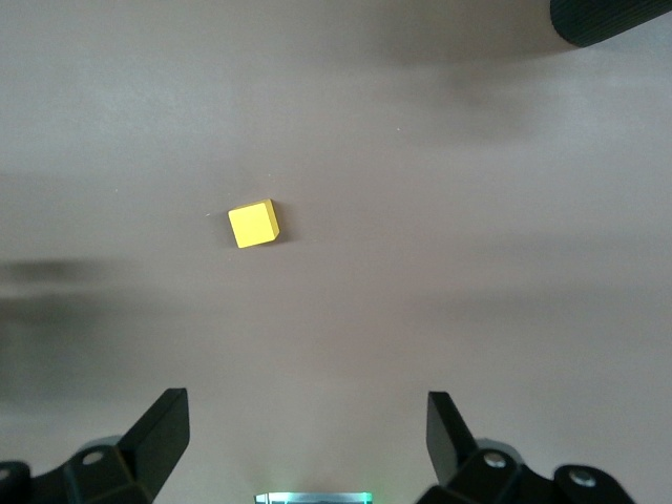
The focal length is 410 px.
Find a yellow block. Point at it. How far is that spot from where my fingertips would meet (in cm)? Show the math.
Where the fingertips would meet: pixel (311, 401), depth ≈ 16.4 cm
Yellow block: pixel (253, 224), depth ≈ 51.4 cm
Forward = object depth − fingertip depth = 51.4 − 16.4 = 35.0 cm
Right of the fingertips ≈ -9.7 cm
Down from the fingertips ≈ -9.7 cm
Straight-line distance = √(forward² + right² + down²) = √(35.0² + (-9.7)² + (-9.7)²) = 37.6 cm
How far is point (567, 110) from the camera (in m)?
0.521
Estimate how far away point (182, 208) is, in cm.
56.2
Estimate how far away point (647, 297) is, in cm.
57.7
